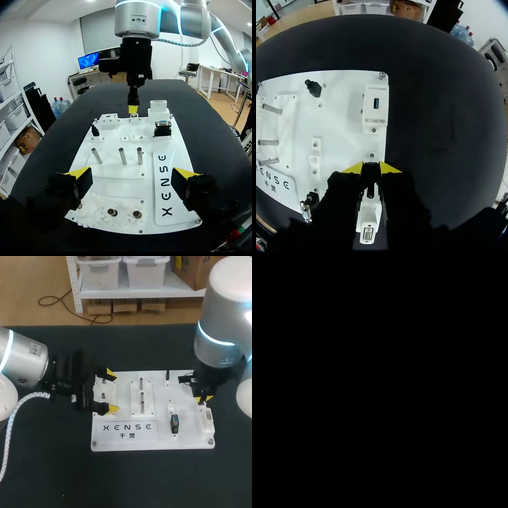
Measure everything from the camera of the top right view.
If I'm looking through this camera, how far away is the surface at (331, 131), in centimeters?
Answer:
13.1cm, roughly.
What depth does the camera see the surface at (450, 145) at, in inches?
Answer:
6.0in, roughly.
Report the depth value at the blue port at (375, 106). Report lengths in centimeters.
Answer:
That's 12.0cm.
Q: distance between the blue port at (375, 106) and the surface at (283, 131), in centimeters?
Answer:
Somewhere around 14.6cm.
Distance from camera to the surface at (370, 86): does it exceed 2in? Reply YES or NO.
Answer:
YES
